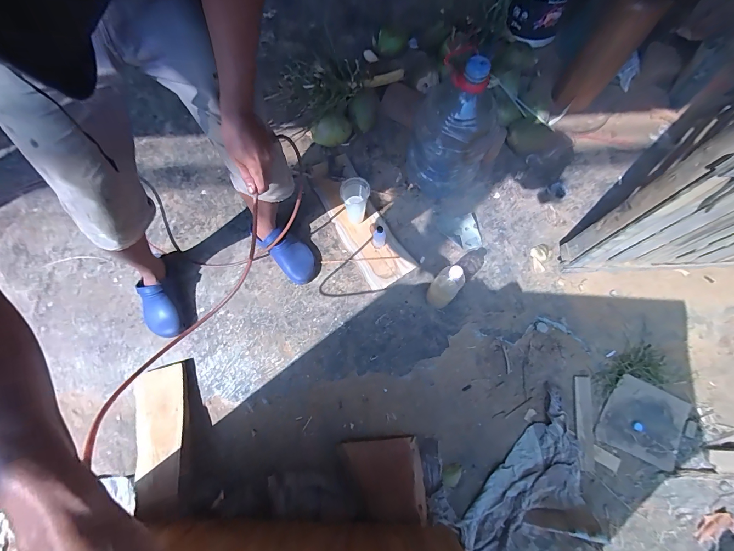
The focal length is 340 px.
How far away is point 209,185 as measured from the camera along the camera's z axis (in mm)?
1190

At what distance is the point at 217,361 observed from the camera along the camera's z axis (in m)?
1.02

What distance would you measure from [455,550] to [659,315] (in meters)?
0.94

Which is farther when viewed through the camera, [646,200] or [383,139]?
[383,139]

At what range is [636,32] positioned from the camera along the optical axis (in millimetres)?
1132

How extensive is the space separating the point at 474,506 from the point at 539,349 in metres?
0.52

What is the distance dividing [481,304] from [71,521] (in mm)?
1024

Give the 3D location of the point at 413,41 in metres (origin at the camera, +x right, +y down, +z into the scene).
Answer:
(0.194, -0.976, 1.406)

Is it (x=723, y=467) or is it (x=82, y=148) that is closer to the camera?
(x=82, y=148)

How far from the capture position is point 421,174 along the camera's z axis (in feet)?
3.68

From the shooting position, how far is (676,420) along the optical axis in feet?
3.40

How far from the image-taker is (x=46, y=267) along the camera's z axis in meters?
1.06

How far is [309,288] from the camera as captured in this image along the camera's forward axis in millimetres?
1093

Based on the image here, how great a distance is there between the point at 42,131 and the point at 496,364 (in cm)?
117.1

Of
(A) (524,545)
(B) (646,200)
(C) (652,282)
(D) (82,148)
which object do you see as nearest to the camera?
(D) (82,148)

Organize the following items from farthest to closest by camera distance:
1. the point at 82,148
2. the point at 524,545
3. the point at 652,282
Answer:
the point at 652,282
the point at 524,545
the point at 82,148

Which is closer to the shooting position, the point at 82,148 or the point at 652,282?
the point at 82,148

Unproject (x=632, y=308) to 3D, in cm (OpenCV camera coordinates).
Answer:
(84.9, 10.4, 107.3)

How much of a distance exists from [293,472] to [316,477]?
0.07m

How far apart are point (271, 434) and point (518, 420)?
0.77 m

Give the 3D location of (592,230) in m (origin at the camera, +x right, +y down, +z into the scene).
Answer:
(0.615, -0.122, 0.915)

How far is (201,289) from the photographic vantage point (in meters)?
1.07

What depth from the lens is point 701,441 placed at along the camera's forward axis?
1020mm
